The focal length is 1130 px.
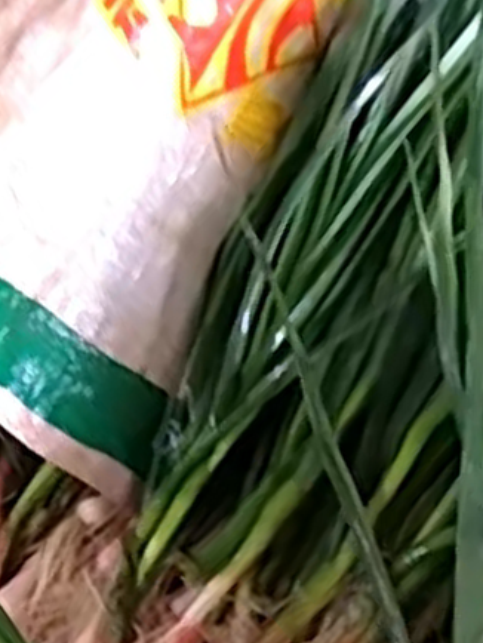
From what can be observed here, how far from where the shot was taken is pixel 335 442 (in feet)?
1.344

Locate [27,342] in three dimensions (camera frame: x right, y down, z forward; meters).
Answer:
(-0.086, 0.009, 0.452)

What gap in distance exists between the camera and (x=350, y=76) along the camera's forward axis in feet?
1.703

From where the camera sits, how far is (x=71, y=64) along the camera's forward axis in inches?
19.65

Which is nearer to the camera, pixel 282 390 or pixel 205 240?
pixel 282 390

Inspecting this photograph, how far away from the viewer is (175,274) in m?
0.497

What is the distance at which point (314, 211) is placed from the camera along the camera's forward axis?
478 millimetres

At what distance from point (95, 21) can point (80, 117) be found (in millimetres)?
48

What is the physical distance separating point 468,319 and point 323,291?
0.101 m

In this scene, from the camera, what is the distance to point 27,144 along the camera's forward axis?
0.476 metres

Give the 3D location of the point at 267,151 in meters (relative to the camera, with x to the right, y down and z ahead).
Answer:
(0.012, -0.078, 0.533)

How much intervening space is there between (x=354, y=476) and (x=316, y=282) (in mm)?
91

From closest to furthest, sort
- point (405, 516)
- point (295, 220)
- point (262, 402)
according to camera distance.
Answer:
1. point (405, 516)
2. point (262, 402)
3. point (295, 220)

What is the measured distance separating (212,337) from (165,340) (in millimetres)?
33

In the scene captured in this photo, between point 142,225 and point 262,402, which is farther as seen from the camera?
point 142,225

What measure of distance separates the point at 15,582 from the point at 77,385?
83 mm

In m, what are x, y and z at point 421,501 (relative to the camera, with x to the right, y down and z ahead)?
(0.060, 0.060, 0.383)

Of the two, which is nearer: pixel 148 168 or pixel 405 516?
pixel 405 516

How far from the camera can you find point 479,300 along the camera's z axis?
0.368 meters

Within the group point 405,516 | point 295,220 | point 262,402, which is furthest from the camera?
point 295,220

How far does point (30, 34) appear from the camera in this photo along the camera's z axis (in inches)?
19.50

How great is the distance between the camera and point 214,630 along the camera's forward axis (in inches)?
15.43
